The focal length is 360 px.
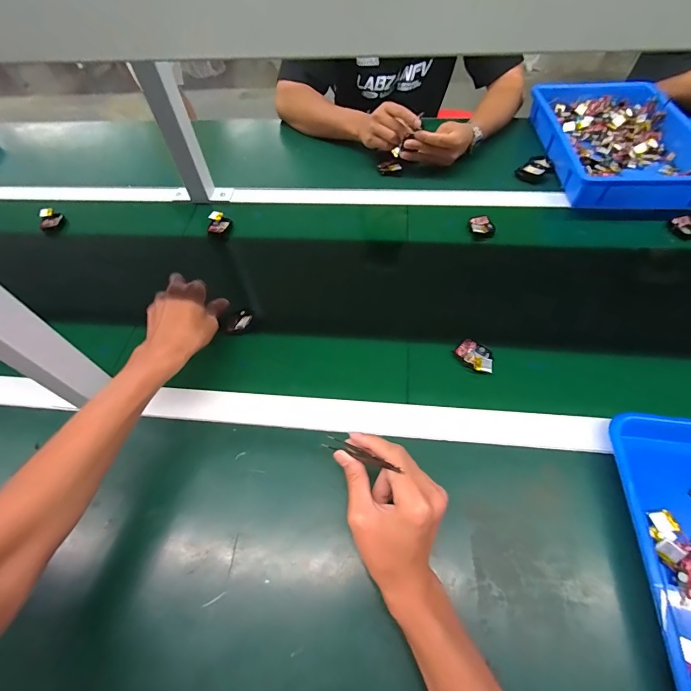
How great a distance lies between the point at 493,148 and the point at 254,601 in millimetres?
881

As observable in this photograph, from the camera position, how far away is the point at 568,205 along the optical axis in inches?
25.24

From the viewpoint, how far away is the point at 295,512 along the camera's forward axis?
1.283 ft

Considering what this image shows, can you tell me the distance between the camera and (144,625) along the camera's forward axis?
0.346m

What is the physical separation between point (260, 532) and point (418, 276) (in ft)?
3.621

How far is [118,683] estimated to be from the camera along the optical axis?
1.052 ft

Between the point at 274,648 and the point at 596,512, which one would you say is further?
the point at 596,512

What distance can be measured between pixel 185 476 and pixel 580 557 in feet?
1.427

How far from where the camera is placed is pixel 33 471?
30.4cm

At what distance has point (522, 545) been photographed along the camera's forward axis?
0.372m

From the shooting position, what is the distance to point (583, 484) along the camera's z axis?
0.394 metres

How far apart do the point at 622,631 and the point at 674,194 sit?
64.2 cm

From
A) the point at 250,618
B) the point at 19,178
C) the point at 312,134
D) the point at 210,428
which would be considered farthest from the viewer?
the point at 19,178

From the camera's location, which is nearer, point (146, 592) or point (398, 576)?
point (398, 576)

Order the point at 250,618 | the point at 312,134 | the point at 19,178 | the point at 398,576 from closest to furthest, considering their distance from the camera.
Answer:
the point at 398,576, the point at 250,618, the point at 312,134, the point at 19,178

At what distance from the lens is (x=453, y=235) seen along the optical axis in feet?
2.060

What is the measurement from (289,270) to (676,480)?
2.604ft

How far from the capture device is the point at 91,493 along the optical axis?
0.335m

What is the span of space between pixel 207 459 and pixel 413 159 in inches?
24.88

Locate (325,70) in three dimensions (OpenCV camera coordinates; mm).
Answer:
(-47, -633, 818)

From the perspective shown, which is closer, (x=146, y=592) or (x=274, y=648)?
(x=274, y=648)

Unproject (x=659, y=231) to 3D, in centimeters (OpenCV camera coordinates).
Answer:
(51.7, -18.8, 60.0)

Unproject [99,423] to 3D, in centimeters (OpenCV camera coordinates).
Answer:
(-22.6, 7.1, 33.2)
